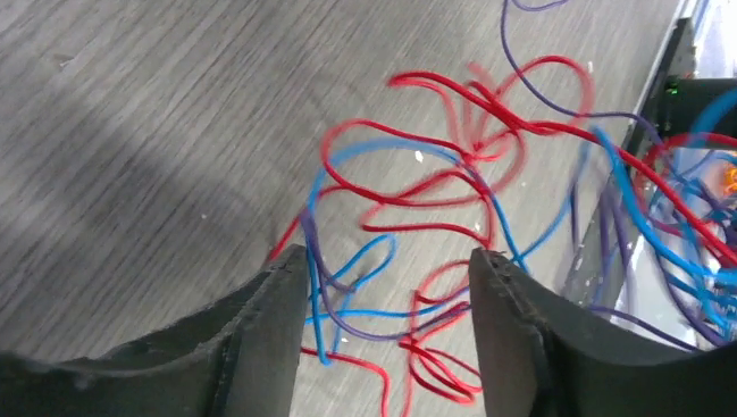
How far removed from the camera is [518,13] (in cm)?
24.6

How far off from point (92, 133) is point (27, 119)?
0.042ft

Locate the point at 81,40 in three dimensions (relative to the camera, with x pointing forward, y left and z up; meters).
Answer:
(0.117, 0.066, 0.039)

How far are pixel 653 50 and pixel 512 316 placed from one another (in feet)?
1.379

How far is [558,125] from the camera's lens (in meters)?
0.297

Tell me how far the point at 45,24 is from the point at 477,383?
0.823ft

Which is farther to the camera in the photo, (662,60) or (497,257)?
(662,60)

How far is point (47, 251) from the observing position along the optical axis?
11.9cm

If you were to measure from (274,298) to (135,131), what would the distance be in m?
0.059

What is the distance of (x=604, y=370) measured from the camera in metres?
0.055

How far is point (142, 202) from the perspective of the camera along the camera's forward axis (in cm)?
13.2

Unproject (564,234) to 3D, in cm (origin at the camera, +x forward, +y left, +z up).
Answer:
(33.2, -13.7, -1.8)

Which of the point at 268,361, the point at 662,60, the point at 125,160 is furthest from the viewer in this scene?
the point at 662,60

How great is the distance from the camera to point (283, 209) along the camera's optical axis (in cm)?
16.3

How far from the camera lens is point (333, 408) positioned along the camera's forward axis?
195mm

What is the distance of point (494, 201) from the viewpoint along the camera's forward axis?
0.257 metres

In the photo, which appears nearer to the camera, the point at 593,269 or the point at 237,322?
the point at 237,322

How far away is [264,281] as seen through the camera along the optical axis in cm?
11.4

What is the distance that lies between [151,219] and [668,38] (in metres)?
0.487

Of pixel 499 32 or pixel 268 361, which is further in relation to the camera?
pixel 499 32

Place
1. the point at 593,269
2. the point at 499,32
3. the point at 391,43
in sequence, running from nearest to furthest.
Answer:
1. the point at 391,43
2. the point at 499,32
3. the point at 593,269

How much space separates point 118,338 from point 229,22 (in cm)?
9.1

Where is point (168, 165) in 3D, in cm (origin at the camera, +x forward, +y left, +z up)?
(13.5, 5.3, 1.2)
